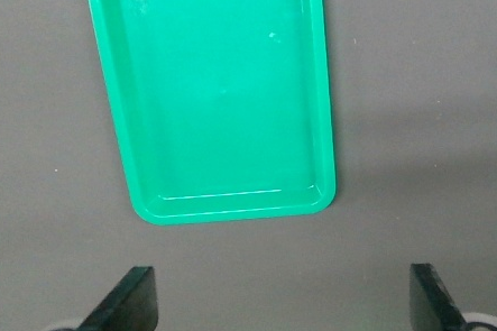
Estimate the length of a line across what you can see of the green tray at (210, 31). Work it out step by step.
Physical size: about 26.3 cm
Edges: (108, 93), (327, 74)
Size in pixels = sqrt((327 - 108)^2 + (93 - 74)^2) = 220 px
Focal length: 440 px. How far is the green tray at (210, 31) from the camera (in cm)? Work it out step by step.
Depth = focal length * physical size / size in pixels = 440 * 26.3 / 220 = 52.6 cm
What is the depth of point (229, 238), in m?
0.60
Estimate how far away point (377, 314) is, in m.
0.64
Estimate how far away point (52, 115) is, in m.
0.55
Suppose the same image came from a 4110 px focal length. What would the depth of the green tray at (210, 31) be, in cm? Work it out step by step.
Depth = focal length * physical size / size in pixels = 4110 * 26.3 / 220 = 491.3 cm
